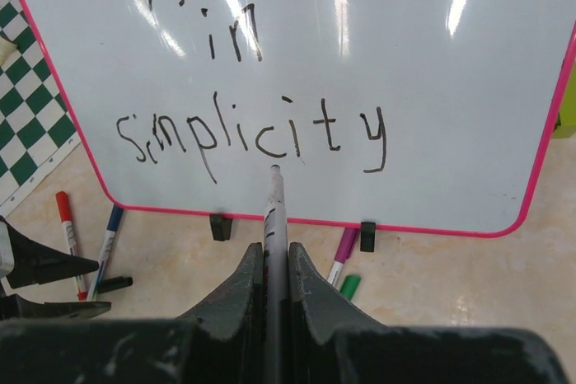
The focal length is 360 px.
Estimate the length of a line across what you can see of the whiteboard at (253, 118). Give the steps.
True size ≈ 41.7 cm
Endpoints: (72, 118), (554, 118)
Size in the image = 554 − 72 = 482 px
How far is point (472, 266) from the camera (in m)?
0.327
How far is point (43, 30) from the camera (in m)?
0.309
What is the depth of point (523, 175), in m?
0.271
